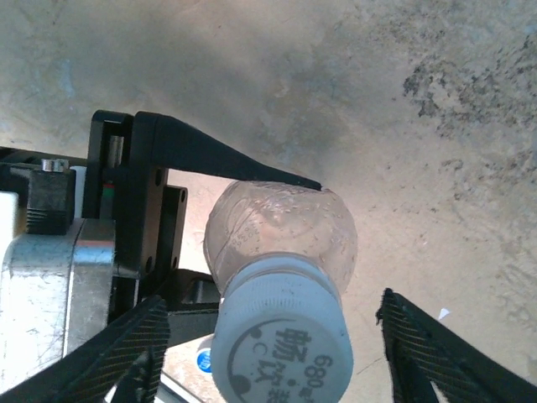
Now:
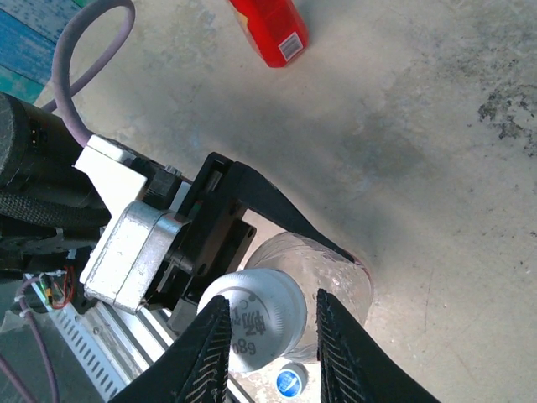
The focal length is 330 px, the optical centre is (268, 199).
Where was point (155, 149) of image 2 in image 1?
[4, 90]
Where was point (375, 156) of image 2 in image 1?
[299, 125]
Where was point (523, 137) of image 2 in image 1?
[438, 116]
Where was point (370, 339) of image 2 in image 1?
on the gripper
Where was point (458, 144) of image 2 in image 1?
[382, 119]
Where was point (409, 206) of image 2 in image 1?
[331, 182]
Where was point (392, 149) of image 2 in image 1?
[317, 118]
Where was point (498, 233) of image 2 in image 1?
[406, 209]
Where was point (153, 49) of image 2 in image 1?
out of view
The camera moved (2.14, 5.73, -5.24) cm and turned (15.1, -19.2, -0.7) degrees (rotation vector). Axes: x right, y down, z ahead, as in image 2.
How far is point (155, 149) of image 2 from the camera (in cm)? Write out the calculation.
Same point in image 1: (4, 90)
Lens distortion: small
Without the rotation = (4, 90) rotated by (-15.1, 19.2, 0.7) degrees = (159, 190)
Parallax in y = 190 - 149 = 41 px
Pixels from centre = 190 - 199 = -9 px
Depth = (focal length · move down - pixels from centre · move ahead) / parallax = (330 · 5.73 - (-9) · (-5.24)) / 41 = (1890.9 - 47.16) / 41 = 1843.74 / 41 = 45.0 cm
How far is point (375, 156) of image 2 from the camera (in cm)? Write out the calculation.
Same point in image 1: (299, 125)
Lens distortion: small
Without the rotation = (299, 125) rotated by (-15.1, 19.2, 0.7) degrees = (418, 212)
Parallax in y = 212 - 156 = 56 px
Pixels from centre = 212 - 199 = 13 px
Depth = (focal length · move down - pixels from centre · move ahead) / parallax = (330 · 5.73 - 13 · (-5.24)) / 56 = (1890.9 - (-68.12)) / 56 = 1959.02 / 56 = 35.0 cm
